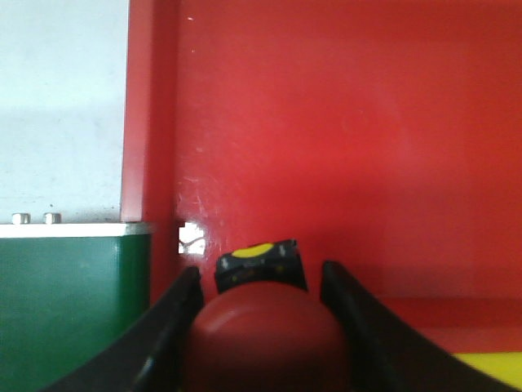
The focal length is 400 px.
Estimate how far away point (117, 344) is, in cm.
7.6
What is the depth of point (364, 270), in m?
0.249
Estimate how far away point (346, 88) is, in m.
0.261
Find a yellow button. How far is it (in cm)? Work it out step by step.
Position in the image: (256, 251)
Opposite edges: (233, 256), (272, 247)
Size in the image = sqrt((272 - 233)**2 + (256 - 247)**2) = 40 px
Real size ~ 1.1 cm
Depth = focal length * real size / size in the image = 400 * 1.1 / 40 = 11.0 cm
